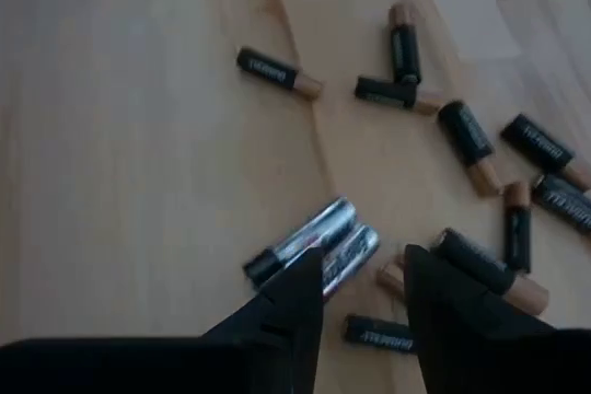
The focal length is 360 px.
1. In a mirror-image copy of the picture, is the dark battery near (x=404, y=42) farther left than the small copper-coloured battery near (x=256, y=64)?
yes
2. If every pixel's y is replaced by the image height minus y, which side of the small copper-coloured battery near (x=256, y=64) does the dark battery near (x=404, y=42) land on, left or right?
right
